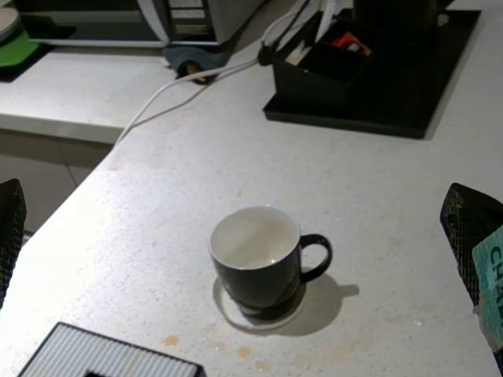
If you ran np.fliplr on the photo, which side would the black tray at x=378, y=98 appear on, right or left?
Answer:
left
If the arm swaps the places of the black kettle at x=400, y=3 and the cup at x=259, y=245, which way does the cup at x=259, y=245 travel in the image, left or right?
Answer:
right
If this scene were split into depth-ordered layers for compositing, would the layer for the black kettle at x=400, y=3 sit above the layer for the cup at x=259, y=245?
Answer:
no
Rebuilding this photo as paper cutout layers, should the cup at x=259, y=245 be placed in front of the black kettle at x=400, y=3?
Answer:
yes
After applying np.flipud to the image, which would appear lower, the cup at x=259, y=245 or the black kettle at x=400, y=3?
Answer:
the black kettle
If the black kettle at x=400, y=3 were packed so it is in the same image column as the cup at x=259, y=245, would that mean pushing it left?
Answer:
yes
